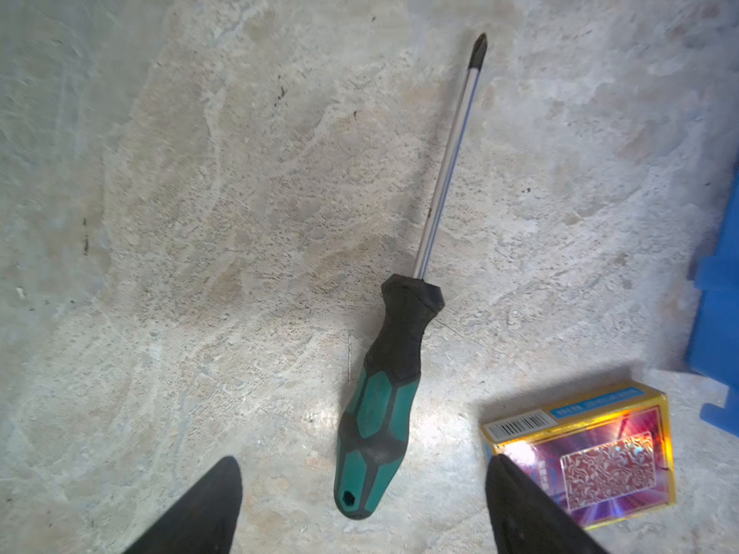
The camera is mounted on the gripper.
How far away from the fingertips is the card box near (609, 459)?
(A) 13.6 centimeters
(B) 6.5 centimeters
A
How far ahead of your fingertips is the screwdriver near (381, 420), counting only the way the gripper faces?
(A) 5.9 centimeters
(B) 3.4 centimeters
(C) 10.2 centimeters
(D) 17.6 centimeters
B
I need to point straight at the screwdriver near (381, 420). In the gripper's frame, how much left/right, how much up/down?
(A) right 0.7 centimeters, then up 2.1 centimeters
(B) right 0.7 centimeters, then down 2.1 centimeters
B
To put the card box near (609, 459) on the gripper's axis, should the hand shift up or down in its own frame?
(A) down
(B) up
A
